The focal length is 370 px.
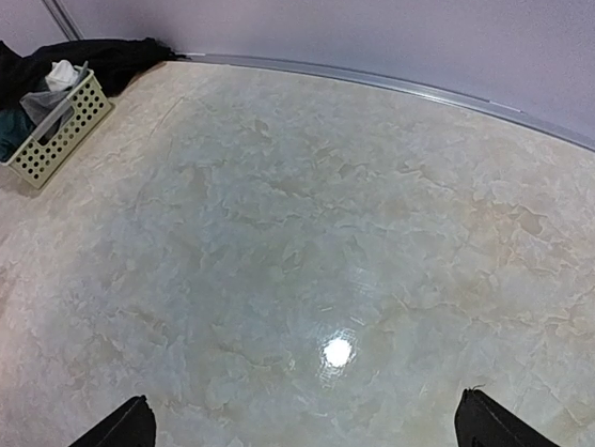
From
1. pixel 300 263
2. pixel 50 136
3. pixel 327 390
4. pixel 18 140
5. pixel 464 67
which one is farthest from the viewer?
pixel 50 136

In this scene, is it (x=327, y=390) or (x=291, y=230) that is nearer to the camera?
(x=327, y=390)

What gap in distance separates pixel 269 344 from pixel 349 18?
0.40m

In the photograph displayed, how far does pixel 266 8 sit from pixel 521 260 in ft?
1.49

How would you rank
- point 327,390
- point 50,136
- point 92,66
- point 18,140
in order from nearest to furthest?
point 327,390 → point 18,140 → point 50,136 → point 92,66

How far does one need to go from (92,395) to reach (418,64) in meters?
0.55

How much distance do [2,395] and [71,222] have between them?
0.26 metres

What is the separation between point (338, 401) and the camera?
0.27 metres

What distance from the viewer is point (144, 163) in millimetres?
465

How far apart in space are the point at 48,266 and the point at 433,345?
47.2cm

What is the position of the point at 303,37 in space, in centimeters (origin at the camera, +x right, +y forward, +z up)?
(0.9, 47.9, 26.6)

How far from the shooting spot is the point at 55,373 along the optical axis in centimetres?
33.0

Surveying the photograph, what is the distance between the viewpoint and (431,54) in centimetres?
40.4

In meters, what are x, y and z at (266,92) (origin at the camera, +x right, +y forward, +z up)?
(-0.043, 0.483, 0.181)

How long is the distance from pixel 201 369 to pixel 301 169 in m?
0.23

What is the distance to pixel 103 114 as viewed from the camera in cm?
54.9

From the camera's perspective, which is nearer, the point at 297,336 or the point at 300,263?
the point at 297,336

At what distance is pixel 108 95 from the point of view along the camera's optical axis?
57.9cm

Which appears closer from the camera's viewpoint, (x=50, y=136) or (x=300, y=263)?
(x=300, y=263)

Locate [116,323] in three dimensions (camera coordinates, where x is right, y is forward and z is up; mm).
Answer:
(-194, 348, -106)

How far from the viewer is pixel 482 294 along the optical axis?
0.29 metres

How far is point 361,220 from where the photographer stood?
0.35 metres

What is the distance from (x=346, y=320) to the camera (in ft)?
1.00
